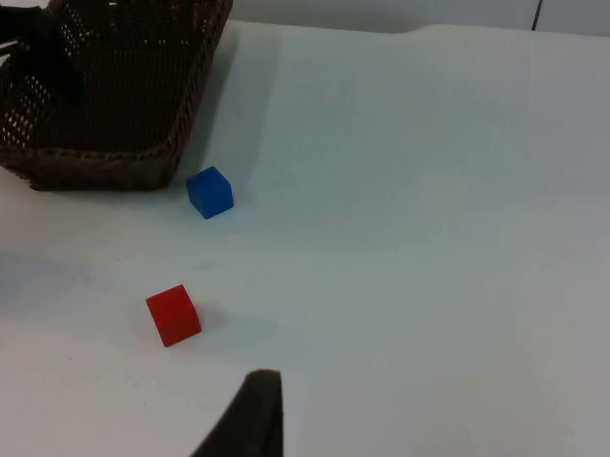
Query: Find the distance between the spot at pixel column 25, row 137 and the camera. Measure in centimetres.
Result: 57.9 centimetres
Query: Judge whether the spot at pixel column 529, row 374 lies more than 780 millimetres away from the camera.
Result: nope
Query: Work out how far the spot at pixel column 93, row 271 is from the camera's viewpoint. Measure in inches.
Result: 19.7 inches
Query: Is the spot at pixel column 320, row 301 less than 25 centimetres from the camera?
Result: nope
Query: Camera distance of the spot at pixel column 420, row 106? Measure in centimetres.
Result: 63.1 centimetres
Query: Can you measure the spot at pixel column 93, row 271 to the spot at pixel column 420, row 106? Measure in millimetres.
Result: 359 millimetres
